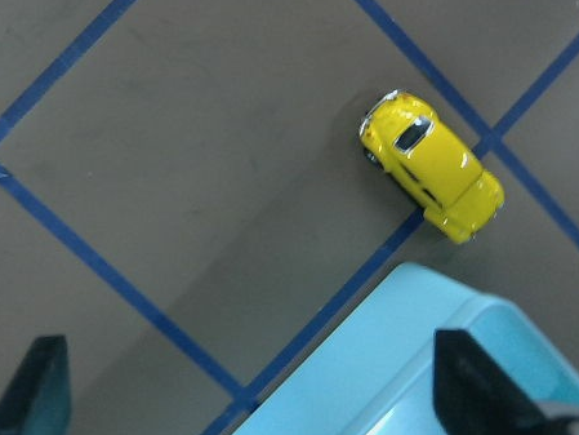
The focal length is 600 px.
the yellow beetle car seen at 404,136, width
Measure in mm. 45 mm
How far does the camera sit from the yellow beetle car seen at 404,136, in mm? 364 mm
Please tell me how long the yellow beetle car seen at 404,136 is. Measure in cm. 10.2 cm
